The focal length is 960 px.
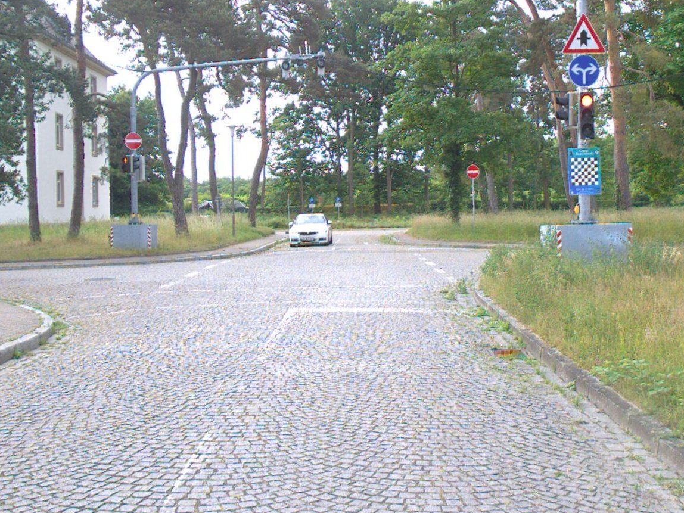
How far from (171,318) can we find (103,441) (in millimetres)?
8168

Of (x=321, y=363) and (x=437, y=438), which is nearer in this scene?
(x=437, y=438)

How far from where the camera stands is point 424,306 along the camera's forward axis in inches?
605

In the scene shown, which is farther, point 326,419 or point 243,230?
point 243,230

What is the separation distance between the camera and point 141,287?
68.9 ft

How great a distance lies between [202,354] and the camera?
10484 millimetres

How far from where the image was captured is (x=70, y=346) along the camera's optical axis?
12457mm

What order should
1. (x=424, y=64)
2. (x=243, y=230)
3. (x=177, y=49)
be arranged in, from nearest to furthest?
1. (x=177, y=49)
2. (x=424, y=64)
3. (x=243, y=230)

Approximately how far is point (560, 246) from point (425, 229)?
38.6 meters

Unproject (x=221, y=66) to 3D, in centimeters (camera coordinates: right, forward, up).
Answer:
(-442, 3548, 668)

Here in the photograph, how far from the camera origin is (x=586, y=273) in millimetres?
14405

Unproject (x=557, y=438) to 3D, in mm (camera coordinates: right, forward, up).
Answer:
(1497, 6663, -1201)

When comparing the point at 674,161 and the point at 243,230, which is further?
the point at 243,230

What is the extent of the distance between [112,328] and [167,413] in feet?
22.0

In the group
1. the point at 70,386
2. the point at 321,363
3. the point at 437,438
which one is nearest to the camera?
the point at 437,438

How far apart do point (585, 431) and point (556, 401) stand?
3.48ft

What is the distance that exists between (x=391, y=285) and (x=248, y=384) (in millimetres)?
10981

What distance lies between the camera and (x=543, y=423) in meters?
7.14

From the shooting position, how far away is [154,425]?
702cm

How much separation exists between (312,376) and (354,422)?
6.25 ft

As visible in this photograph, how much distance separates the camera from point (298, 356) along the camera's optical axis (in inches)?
401

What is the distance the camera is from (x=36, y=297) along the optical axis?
2013 cm

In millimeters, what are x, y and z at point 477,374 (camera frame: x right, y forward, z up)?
(1295, 9189, -1075)
